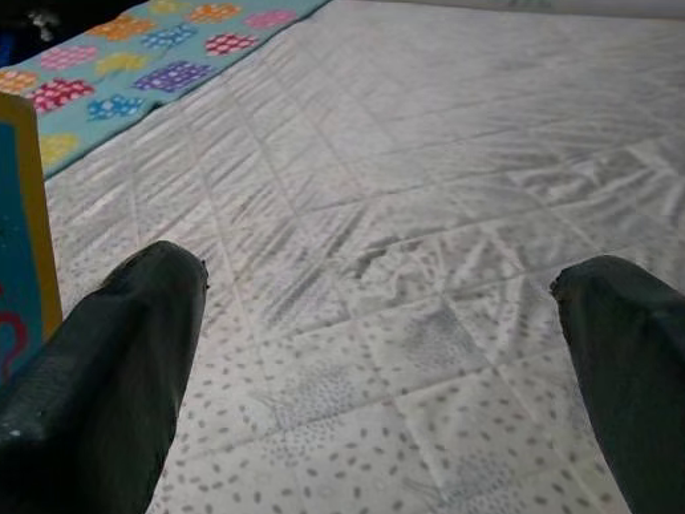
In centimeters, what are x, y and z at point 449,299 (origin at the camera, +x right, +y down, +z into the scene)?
(10.6, 4.3, 54.1)

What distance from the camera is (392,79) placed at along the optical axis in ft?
3.125

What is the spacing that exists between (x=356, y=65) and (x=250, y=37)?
0.297 metres

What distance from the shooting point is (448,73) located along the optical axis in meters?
0.951

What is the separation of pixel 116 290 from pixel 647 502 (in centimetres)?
8.1

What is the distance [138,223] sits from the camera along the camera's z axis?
68.0cm

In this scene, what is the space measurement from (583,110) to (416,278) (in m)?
0.452

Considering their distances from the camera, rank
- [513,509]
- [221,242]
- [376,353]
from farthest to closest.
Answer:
[221,242]
[376,353]
[513,509]

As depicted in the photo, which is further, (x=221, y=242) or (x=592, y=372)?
(x=221, y=242)

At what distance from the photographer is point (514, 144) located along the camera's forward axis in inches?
29.83

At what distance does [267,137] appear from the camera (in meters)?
0.824

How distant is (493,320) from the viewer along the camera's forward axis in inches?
20.33

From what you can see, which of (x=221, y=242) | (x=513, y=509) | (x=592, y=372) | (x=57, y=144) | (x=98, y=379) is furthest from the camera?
(x=57, y=144)

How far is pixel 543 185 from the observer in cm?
68.1

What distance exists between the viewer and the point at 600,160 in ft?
2.345

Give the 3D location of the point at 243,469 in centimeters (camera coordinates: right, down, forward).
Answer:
(-7.7, 16.4, 41.9)

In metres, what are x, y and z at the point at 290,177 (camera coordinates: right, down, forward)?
(-0.071, -0.107, 0.733)

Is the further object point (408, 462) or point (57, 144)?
point (57, 144)

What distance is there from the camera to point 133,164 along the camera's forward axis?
0.797 m

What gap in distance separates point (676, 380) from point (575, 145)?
75.3 centimetres

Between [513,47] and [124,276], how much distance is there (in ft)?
3.562

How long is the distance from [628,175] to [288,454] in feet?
1.784

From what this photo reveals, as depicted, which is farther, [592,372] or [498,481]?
[498,481]
